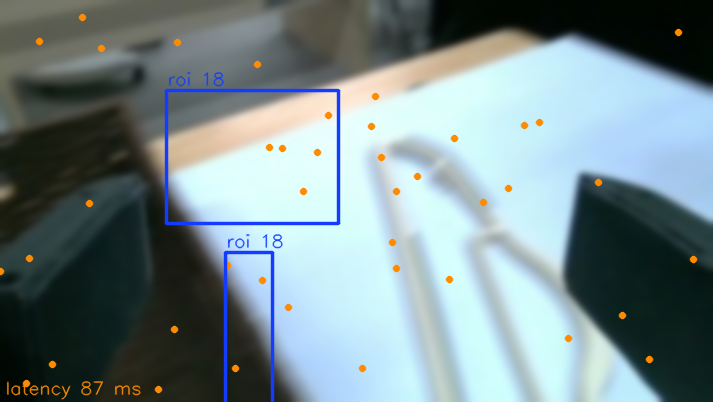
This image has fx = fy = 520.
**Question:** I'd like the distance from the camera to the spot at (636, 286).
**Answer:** It's about 8.6 cm away.

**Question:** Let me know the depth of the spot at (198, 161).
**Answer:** 52.7 cm, roughly.

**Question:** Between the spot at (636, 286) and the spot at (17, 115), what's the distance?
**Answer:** That's roughly 156.4 cm.

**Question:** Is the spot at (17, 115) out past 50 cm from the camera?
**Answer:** Yes.

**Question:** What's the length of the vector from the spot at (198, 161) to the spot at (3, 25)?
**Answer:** 105.2 cm or so.

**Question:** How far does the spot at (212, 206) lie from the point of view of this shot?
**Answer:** It's 44.7 cm away.

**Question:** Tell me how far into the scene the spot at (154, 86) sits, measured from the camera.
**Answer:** About 184.8 cm.

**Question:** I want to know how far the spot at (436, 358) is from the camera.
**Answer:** Around 34.6 cm.

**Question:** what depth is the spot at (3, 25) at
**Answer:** 118.0 cm from the camera.

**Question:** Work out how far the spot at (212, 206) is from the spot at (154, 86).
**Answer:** I get 159.7 cm.

